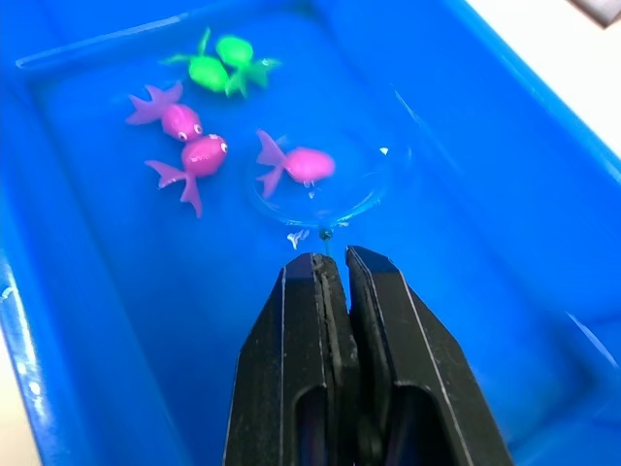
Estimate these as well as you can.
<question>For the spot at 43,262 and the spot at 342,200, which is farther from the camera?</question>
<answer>The spot at 342,200 is deeper.</answer>
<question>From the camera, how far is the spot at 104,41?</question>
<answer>Roughly 19.3 centimeters.</answer>
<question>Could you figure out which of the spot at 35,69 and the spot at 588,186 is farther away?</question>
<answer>The spot at 35,69 is further away.</answer>
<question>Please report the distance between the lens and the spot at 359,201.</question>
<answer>About 18.6 centimeters.</answer>
